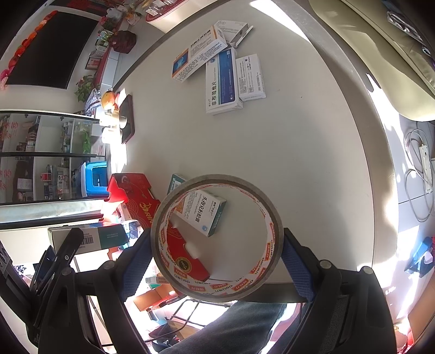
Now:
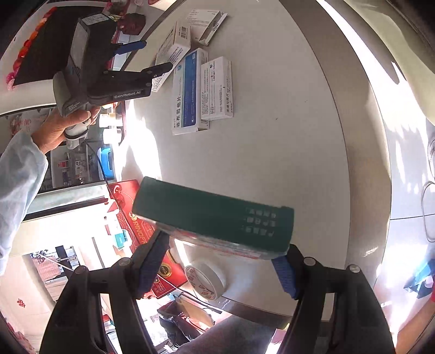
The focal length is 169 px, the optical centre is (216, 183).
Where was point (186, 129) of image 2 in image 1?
[224, 106]
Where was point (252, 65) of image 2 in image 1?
[279, 62]
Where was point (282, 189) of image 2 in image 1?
[315, 145]
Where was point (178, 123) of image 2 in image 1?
[214, 102]
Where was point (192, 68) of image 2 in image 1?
[227, 61]
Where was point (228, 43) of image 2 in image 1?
[256, 47]
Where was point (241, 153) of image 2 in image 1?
[276, 123]
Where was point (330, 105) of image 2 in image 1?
[337, 87]
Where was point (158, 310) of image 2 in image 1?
[150, 335]
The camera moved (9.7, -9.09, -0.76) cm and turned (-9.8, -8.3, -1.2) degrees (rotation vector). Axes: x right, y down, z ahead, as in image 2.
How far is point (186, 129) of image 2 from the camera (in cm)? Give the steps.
Match in image 1: (224, 106)
Lens distortion: too large to triangulate
Depth by eye ~ 24.0 cm
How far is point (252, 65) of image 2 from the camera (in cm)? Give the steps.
Match in image 1: (279, 62)
Lens distortion: too large to triangulate
Depth by eye ~ 17.4 cm
